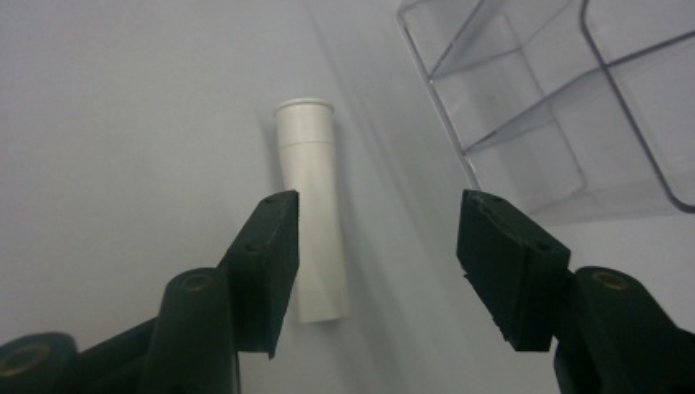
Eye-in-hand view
Operator: How far is the surface at 495,187 away from the surface at 138,63 (centimetres)?
Robot: 18.0
Operator: How far into the scene is the surface at 404,51, counting from the camera (centimetres)?
Robot: 18.0
Operator: From the camera, how far is the surface at 648,191 (centimetres)?
Robot: 17.9
Operator: Is the surface at 495,187 less than 24 centimetres from the camera? (yes/no)
Robot: Yes.
Operator: depth from camera for the surface at 336,56
Report lengths in centimetres.
Robot: 17.7
Operator: How far is the surface at 307,58 from where the picture was taken (centimetres)?
Robot: 17.5
